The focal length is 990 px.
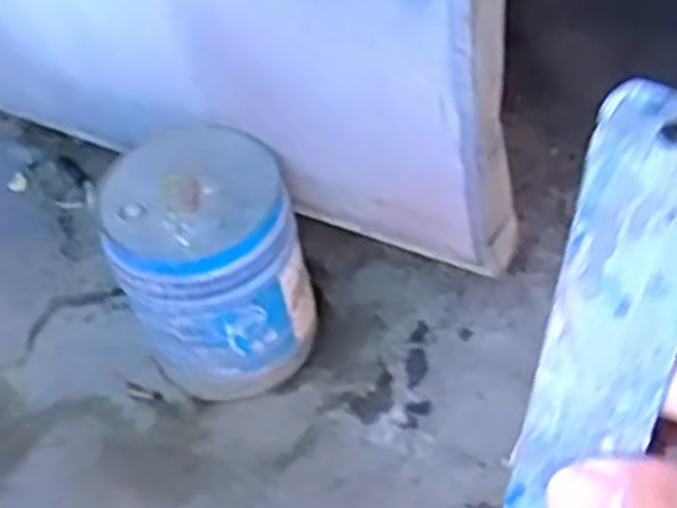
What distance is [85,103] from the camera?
1713 mm

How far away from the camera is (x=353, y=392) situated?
5.323 ft

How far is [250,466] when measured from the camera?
1.555m

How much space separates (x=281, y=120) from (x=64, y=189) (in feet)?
2.307

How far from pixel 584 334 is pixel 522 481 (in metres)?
0.048

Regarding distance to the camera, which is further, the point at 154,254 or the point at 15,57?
the point at 15,57

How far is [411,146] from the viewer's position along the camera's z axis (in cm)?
134.1

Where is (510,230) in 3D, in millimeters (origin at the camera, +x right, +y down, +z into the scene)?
(255, -35, 1457)

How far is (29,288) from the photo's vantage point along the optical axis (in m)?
1.847

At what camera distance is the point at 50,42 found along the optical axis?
1630 millimetres

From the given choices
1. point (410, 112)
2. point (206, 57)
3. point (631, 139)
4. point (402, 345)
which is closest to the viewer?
point (631, 139)

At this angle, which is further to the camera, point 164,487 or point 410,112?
point 164,487

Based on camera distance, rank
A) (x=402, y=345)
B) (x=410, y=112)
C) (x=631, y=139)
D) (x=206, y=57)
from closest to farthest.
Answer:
1. (x=631, y=139)
2. (x=410, y=112)
3. (x=206, y=57)
4. (x=402, y=345)

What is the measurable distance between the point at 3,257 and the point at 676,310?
5.875 feet

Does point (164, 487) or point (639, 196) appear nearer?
point (639, 196)

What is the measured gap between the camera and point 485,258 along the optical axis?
147.7cm

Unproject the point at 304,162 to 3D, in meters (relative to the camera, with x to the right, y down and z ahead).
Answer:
(-0.048, -0.137, 1.502)

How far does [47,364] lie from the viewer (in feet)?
5.742

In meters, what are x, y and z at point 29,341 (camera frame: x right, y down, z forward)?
(-0.510, 0.143, 1.782)

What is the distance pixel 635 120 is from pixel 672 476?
0.092 meters

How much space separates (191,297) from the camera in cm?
144.3

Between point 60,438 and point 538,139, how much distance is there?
1.007 m

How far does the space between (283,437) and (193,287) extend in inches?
11.78
